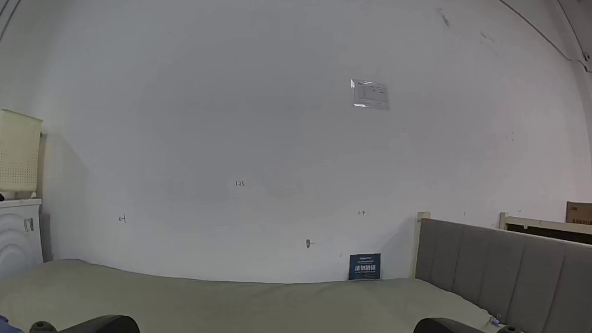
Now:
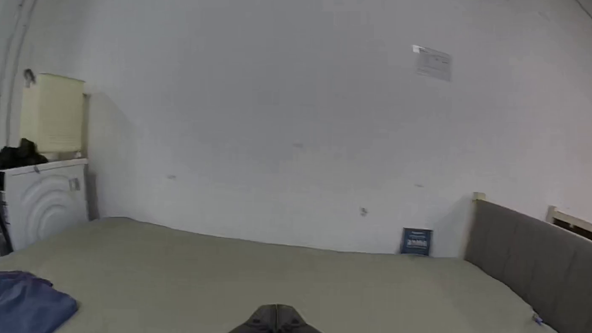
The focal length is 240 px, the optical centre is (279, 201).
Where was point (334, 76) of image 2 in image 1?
[272, 115]
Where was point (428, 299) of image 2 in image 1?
[376, 320]
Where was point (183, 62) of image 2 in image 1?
[132, 105]
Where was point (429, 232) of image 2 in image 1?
[377, 256]
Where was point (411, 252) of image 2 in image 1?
[360, 277]
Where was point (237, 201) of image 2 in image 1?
[184, 240]
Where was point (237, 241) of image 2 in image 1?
[186, 280]
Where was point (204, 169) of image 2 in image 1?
[151, 210]
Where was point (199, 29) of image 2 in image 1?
[147, 72]
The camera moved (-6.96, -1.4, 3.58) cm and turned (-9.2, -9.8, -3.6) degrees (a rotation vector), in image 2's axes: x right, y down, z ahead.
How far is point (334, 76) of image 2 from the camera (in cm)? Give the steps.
Match in image 1: (272, 115)
Lens distortion: too large to triangulate
Estimated depth: about 101.0 cm
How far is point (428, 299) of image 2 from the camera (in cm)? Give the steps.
Match in image 1: (376, 320)
Lens distortion: too large to triangulate
Estimated depth: about 64.6 cm
